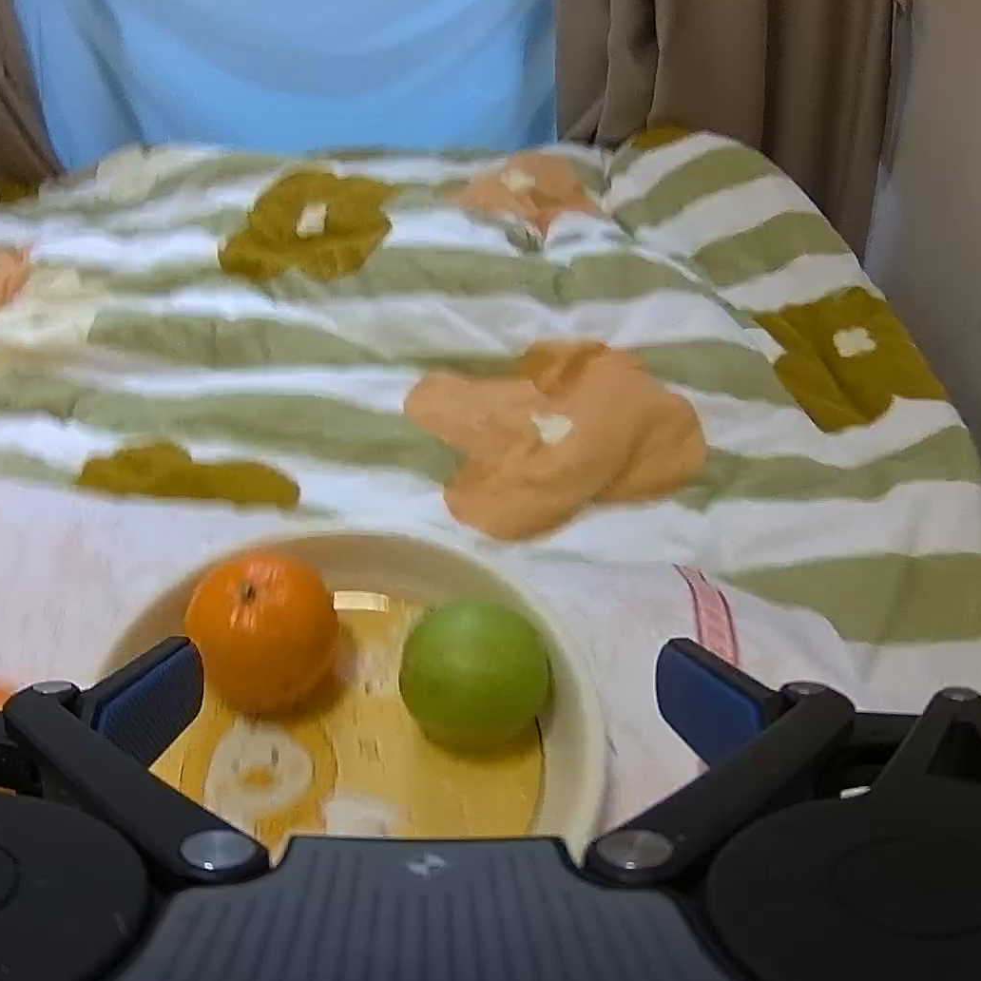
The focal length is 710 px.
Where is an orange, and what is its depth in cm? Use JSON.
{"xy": [262, 623], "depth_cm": 25.0}
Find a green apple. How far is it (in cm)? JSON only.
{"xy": [473, 679], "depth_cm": 23.2}
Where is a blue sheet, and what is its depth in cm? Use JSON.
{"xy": [295, 22], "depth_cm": 117.5}
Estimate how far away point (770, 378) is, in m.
0.644
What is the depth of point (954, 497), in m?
0.475
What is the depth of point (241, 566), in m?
0.266
